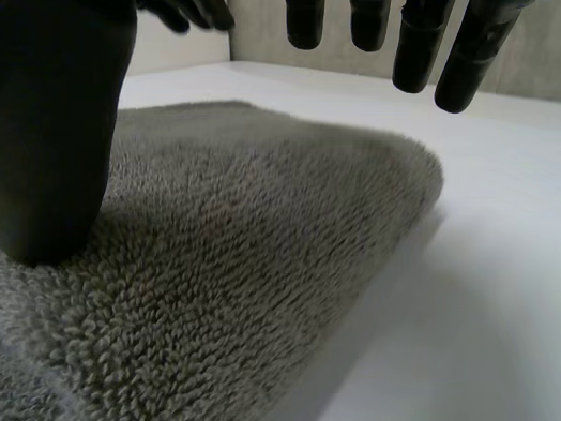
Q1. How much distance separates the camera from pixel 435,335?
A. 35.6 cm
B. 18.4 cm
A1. B

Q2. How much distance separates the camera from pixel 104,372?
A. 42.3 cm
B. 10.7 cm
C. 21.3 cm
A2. B

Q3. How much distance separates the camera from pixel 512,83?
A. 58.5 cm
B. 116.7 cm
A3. A

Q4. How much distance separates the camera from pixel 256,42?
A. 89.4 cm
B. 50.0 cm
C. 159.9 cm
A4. A

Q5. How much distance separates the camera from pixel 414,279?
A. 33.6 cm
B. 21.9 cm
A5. B

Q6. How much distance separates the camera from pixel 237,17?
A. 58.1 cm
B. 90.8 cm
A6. B

